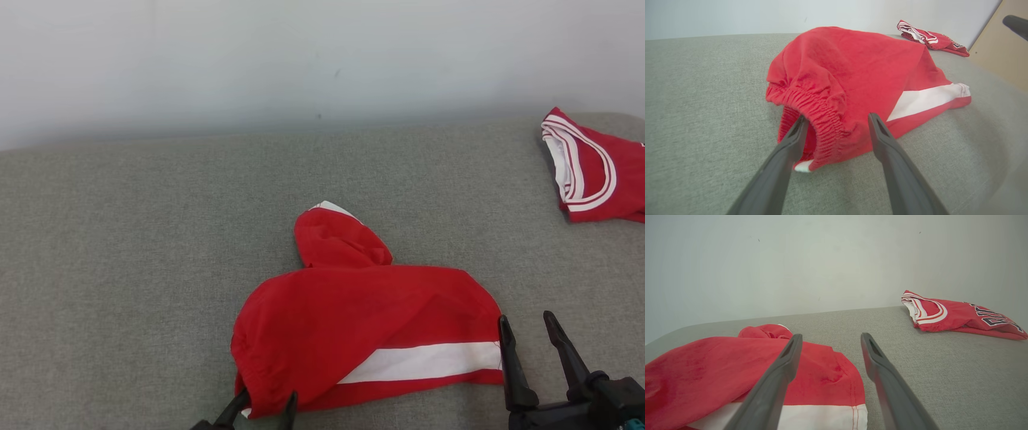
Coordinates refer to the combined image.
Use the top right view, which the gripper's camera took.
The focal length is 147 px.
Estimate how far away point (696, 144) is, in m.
0.13
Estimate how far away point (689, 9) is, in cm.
38.7
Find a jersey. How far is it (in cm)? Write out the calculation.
Position in the image: (932, 37)
Opposite edges: (897, 27), (968, 53)
Apparent span = sqrt((968 - 897)^2 + (53 - 27)^2) = 76 px
Actual span ≈ 25.4 cm
Depth = focal length * actual span / apparent span = 147 * 25.4 / 76 = 49.1 cm
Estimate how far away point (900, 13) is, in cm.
66.5
